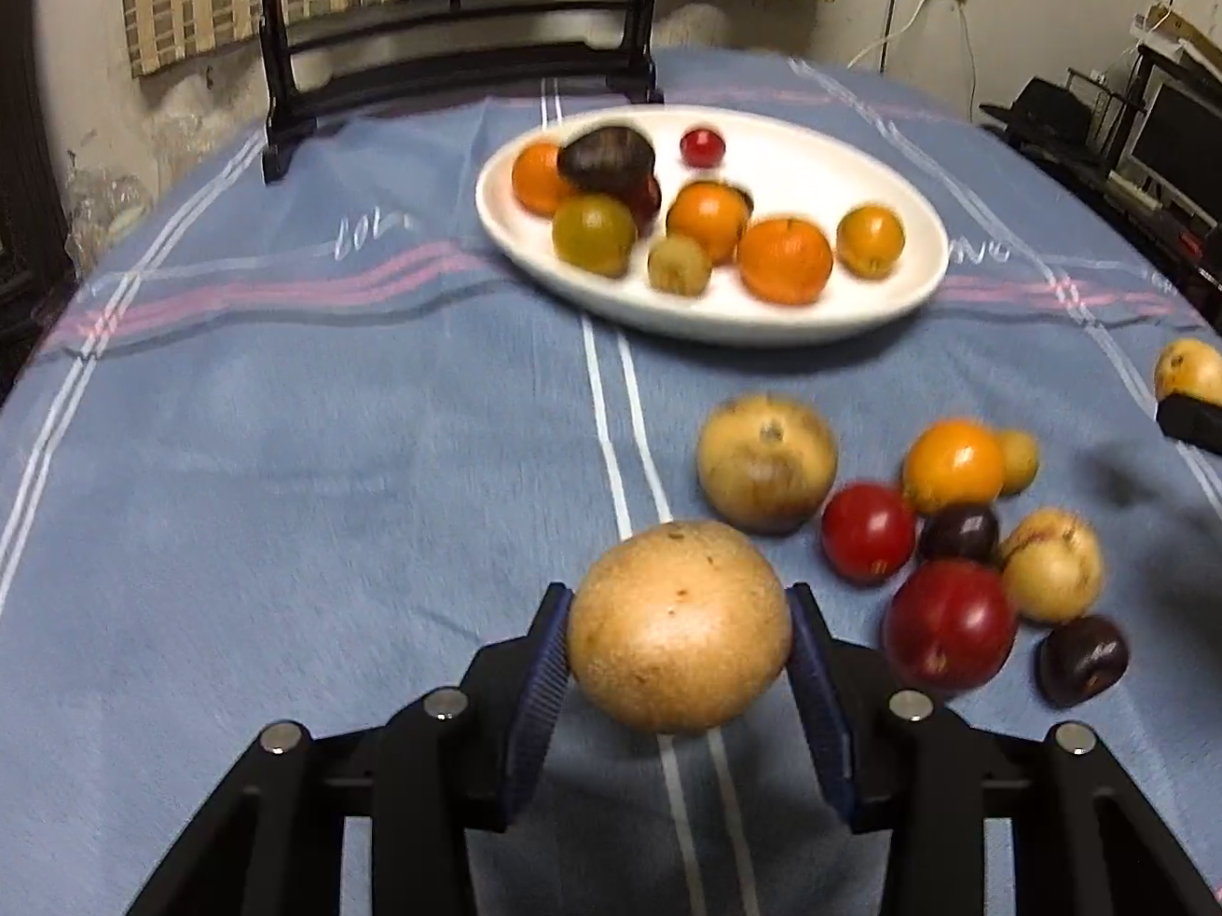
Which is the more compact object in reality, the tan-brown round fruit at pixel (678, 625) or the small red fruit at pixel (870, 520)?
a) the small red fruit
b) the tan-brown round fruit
a) the small red fruit
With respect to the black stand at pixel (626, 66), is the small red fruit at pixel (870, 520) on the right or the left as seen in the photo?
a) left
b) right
b) right
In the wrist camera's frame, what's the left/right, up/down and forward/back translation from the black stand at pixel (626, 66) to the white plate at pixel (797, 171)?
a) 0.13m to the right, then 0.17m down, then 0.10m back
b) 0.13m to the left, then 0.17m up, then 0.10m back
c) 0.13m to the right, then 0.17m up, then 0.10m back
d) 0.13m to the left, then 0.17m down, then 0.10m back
a) 0.13m to the right, then 0.17m down, then 0.10m back
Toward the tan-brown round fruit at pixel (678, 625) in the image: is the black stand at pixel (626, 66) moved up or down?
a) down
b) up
a) down
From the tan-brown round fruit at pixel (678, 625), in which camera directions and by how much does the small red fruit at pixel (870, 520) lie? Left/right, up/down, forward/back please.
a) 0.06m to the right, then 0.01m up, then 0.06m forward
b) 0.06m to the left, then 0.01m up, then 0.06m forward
a) 0.06m to the right, then 0.01m up, then 0.06m forward
